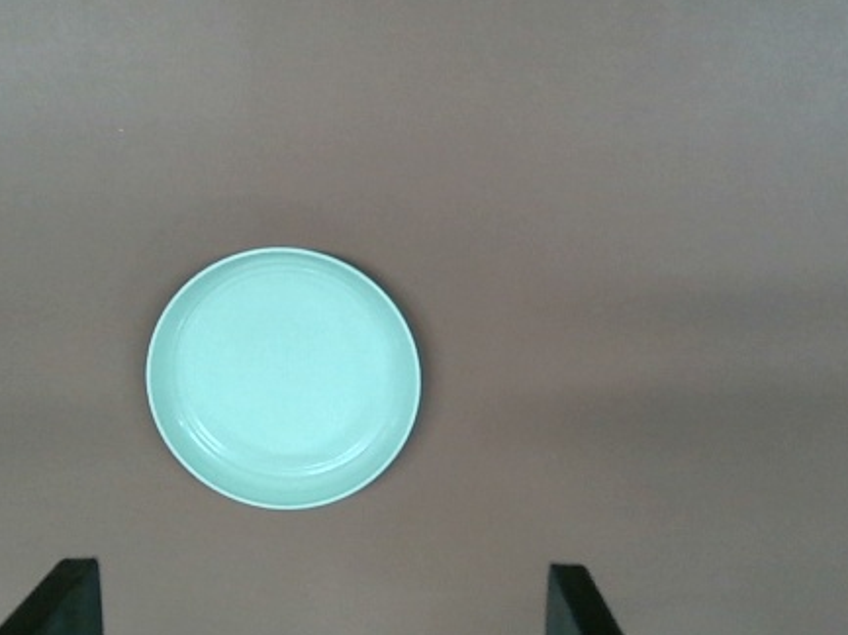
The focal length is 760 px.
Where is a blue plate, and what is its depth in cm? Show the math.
Position in the image: (282, 365)
Opposite edges: (147, 378), (420, 378)
Apparent span = 420 - 147 = 273 px
Real span ≈ 19.8 cm
Distance from the camera = focal length · real span / apparent span = 760 · 19.8 / 273 = 55.1 cm
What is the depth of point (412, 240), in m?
0.55
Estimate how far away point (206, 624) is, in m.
0.62
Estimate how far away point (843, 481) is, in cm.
58.2
